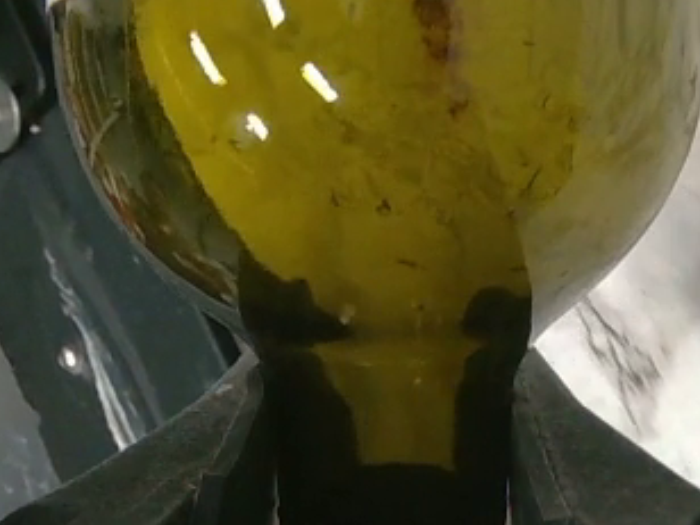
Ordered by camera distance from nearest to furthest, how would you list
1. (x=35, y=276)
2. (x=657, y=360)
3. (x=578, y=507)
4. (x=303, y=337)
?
1. (x=578, y=507)
2. (x=303, y=337)
3. (x=657, y=360)
4. (x=35, y=276)

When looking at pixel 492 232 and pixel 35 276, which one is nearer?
pixel 492 232

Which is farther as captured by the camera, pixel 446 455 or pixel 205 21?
pixel 446 455

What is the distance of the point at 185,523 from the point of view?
0.080 meters

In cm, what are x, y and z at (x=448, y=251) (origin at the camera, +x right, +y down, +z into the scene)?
(0.9, -0.1, 8.4)

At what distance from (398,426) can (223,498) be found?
2.1cm

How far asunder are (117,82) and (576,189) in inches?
1.83

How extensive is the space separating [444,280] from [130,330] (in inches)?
10.75

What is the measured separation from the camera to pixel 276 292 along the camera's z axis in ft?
0.305

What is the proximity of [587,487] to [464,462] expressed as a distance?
25 millimetres

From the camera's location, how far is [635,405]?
0.706 ft

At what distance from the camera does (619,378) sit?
0.217 meters

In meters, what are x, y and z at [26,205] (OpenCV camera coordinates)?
(-0.129, -0.023, 0.371)

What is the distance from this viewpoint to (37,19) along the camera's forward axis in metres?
0.346

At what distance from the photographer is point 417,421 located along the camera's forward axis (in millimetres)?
99

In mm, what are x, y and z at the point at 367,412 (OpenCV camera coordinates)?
(2, 16, 99)

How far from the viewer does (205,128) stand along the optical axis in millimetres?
85

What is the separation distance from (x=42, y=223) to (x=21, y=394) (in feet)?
0.264

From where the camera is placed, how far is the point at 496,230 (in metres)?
0.084

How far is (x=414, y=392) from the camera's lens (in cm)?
9.7

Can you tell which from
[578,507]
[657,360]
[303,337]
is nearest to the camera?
[578,507]

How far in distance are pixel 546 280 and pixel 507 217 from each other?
1.1 centimetres

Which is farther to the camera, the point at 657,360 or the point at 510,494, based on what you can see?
the point at 657,360
